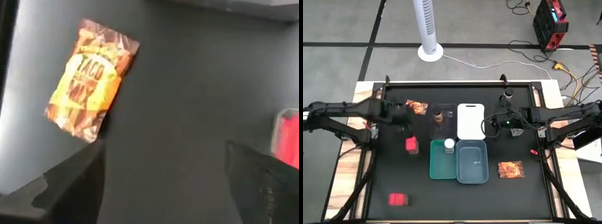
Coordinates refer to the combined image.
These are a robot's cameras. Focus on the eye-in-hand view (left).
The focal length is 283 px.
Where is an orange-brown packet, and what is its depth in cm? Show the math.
Pixel: (88, 78)
Edges: (65, 131), (112, 30)
Size in pixels = √((112 − 65)² + (131 − 30)²) = 111 px
Real size ≈ 12.5 cm
Distance from the camera = focal length × real size / size in pixels = 283 × 12.5 / 111 = 31.9 cm
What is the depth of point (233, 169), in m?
0.098
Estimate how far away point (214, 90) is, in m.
0.276
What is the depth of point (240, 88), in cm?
26.7
